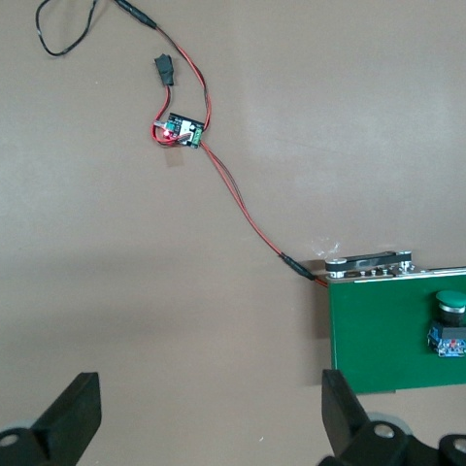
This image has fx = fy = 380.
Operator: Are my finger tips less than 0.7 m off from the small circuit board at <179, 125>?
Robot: Yes.
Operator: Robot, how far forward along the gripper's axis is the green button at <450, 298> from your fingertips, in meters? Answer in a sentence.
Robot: Along the tool axis, the green button at <450, 298> sits beyond the tool tip by 0.30 m.
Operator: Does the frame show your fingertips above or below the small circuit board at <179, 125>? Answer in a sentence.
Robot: In the frame, the fingertips are below the small circuit board at <179, 125>.
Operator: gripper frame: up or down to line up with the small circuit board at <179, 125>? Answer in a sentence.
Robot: To aim directly at the small circuit board at <179, 125>, the end effector must shift, in its own frame, up.
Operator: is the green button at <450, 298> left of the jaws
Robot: No.
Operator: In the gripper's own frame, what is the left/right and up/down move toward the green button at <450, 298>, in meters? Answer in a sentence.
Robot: Aligning the claw with the green button at <450, 298> in the gripper's own frame takes 0.28 m to the right and 0.04 m down.
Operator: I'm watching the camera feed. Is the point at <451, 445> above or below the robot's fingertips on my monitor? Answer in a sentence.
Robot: In the photo, the point at <451, 445> is below the robot's fingertips.
